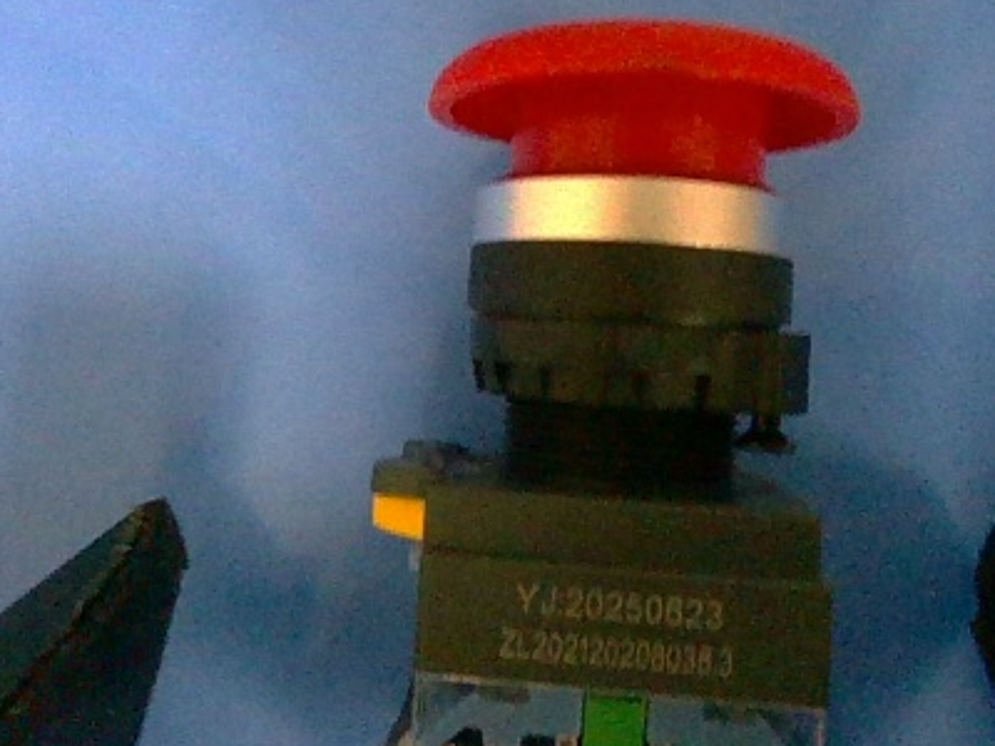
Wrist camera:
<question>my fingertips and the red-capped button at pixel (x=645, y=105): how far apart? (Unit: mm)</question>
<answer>44 mm</answer>
